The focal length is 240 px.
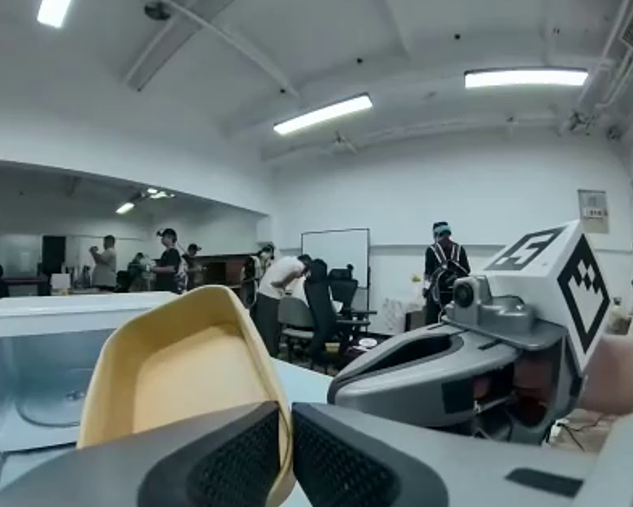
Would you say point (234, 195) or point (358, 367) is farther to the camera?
point (234, 195)

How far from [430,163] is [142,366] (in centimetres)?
390.6

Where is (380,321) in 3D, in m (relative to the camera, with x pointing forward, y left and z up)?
(3.448, -0.955, -0.971)

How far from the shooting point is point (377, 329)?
136.18 inches

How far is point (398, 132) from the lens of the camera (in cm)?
333.8

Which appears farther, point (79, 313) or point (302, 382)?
point (302, 382)

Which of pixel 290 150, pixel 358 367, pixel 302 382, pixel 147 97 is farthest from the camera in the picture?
pixel 290 150

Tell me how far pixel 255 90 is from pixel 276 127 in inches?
27.62

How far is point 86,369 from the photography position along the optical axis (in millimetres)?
404

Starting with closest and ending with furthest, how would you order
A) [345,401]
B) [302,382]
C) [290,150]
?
[345,401]
[302,382]
[290,150]

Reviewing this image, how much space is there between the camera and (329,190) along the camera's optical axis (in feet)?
13.185

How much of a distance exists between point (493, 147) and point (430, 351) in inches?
156.38

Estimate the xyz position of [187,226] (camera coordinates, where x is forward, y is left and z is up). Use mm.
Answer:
(5309, 3020, 711)

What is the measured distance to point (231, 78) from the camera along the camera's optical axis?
2.600m

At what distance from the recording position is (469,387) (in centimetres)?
10.3

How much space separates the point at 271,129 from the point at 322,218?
1621mm

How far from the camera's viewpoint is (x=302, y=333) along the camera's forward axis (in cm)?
219.2

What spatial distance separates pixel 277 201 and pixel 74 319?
14.323 feet

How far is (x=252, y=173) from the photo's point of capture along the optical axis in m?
4.098

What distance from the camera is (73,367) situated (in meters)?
0.381

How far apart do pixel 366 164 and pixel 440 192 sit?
1176mm

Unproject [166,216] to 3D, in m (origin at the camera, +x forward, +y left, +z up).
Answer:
(5.308, 3.610, 0.992)

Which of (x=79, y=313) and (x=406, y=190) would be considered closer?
(x=79, y=313)
